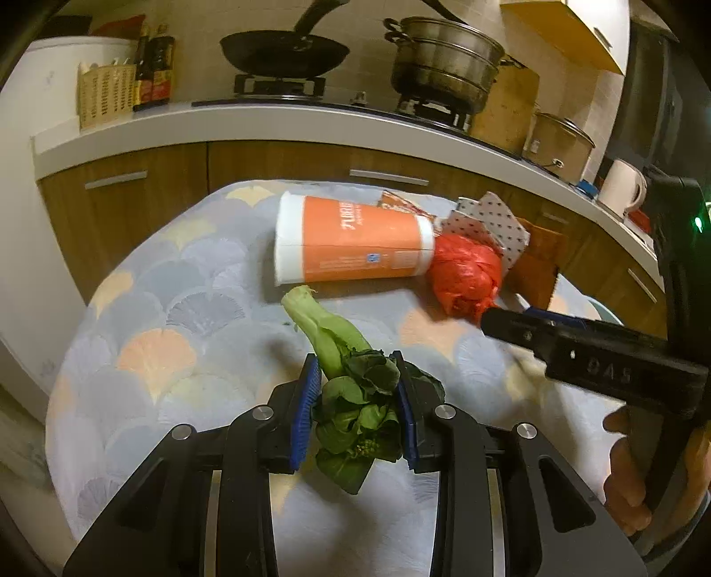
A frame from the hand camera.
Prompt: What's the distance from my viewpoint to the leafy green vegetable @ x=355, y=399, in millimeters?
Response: 94 millimeters.

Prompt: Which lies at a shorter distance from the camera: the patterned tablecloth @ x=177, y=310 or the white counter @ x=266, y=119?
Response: The patterned tablecloth.

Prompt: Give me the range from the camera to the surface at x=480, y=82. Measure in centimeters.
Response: 49.3 centimeters.

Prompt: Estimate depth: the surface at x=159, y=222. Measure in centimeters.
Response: 36.6 centimeters.

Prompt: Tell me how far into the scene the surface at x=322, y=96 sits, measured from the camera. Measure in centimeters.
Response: 54.4 centimeters.

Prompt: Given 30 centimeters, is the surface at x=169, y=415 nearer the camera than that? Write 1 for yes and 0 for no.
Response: 1

